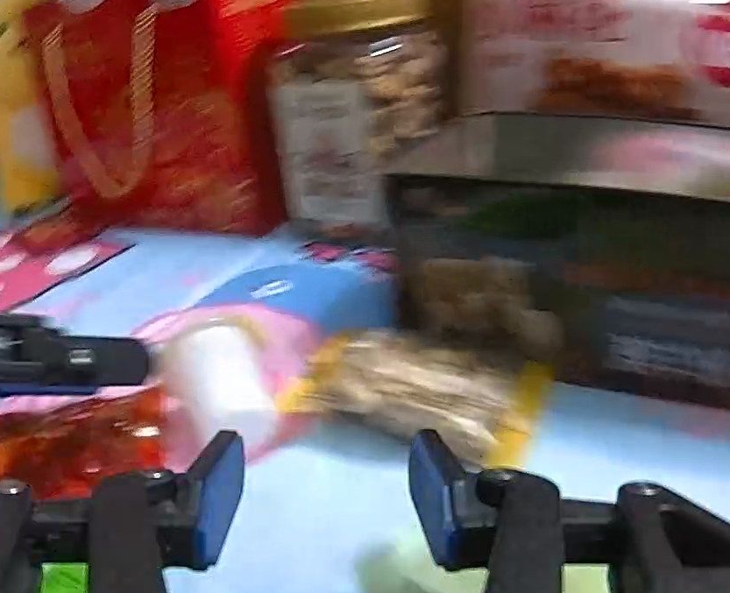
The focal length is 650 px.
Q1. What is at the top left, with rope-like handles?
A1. It is a red gift bag.

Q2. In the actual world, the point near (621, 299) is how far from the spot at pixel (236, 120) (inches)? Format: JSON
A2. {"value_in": 10.1}

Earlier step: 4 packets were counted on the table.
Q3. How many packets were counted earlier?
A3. 4 packets

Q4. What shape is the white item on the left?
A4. It is roughly cylindrical.

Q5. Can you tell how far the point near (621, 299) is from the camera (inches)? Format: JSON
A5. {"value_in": 8.4}

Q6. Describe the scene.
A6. A blurry view shows a gripper over a table with a colourful, mostly light blue cover. Snack packets and a white cylindrical item lie in front, with a red bag, a gold-lidded jar and boxes behind them.

